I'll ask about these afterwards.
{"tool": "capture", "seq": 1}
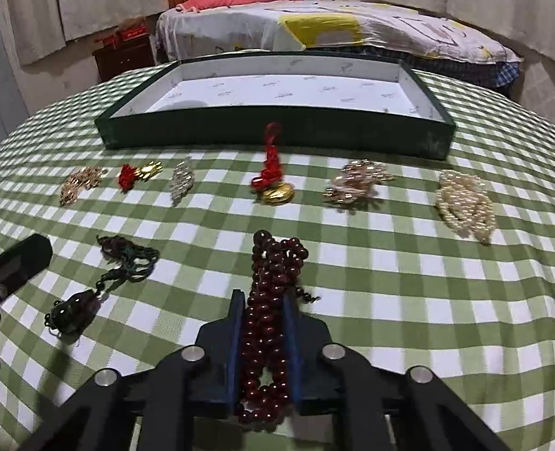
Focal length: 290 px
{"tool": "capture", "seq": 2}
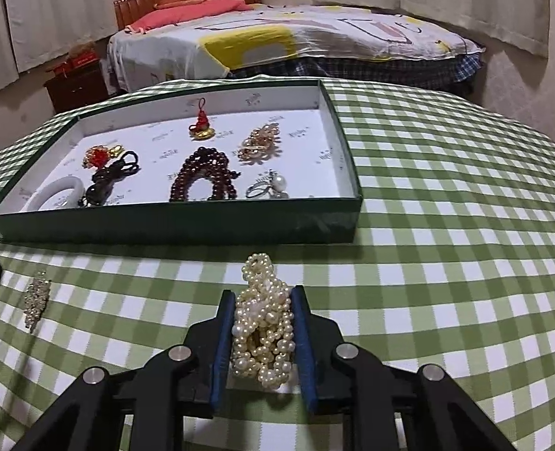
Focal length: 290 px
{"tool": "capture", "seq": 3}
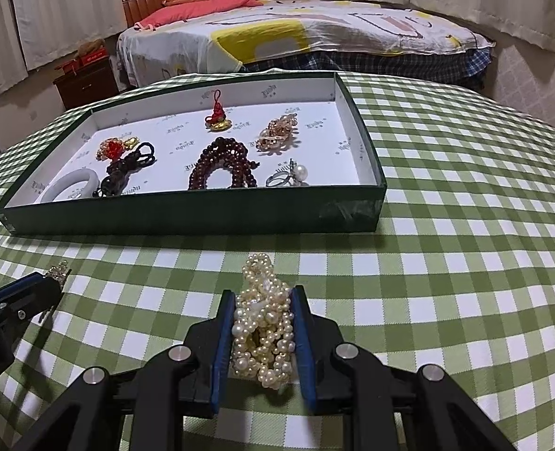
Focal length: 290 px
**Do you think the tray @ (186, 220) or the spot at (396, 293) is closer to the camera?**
The spot at (396, 293).

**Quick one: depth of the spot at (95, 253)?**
171mm.

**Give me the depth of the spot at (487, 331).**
112mm.

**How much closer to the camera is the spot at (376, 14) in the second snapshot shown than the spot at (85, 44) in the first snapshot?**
342mm.

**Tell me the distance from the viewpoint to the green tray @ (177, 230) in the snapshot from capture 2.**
163mm.

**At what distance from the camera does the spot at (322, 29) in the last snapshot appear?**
559mm.

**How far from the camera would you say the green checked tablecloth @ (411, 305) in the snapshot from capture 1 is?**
127mm.

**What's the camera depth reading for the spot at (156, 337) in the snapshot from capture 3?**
128mm.

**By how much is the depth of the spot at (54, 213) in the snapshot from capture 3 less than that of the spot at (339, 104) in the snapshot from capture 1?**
122mm.

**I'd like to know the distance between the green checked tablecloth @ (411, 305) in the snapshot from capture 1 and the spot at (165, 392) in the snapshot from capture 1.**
116mm.

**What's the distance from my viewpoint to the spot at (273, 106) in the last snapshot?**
303mm.

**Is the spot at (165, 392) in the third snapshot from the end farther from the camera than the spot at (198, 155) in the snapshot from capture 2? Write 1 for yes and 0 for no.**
0

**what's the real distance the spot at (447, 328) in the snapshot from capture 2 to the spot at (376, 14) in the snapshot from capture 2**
1830mm.

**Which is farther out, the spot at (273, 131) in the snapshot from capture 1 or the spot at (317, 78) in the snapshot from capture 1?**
The spot at (317, 78) in the snapshot from capture 1.

